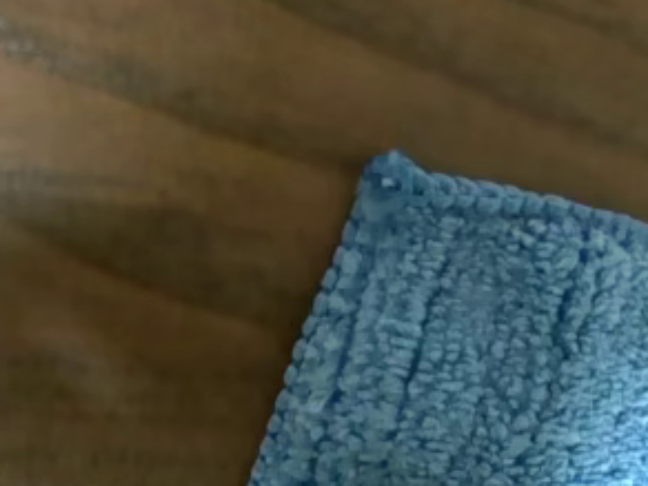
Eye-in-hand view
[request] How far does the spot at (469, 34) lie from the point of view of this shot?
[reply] 86 mm.
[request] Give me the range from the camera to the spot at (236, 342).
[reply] 85 mm.
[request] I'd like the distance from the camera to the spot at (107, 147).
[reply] 80 mm.
